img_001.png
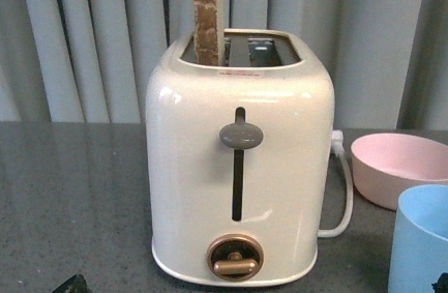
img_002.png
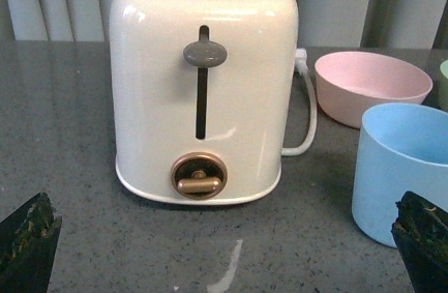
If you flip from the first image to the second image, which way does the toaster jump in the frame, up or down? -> up
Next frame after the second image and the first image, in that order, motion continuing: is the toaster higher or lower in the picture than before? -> lower
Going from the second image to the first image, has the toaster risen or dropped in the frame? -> dropped
